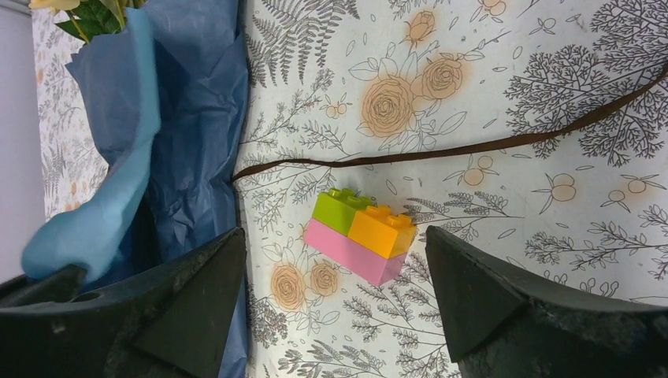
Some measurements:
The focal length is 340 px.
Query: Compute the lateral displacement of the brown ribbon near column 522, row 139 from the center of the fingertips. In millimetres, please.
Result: Right 103 millimetres
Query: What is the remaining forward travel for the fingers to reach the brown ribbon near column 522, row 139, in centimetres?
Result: 6.1 centimetres
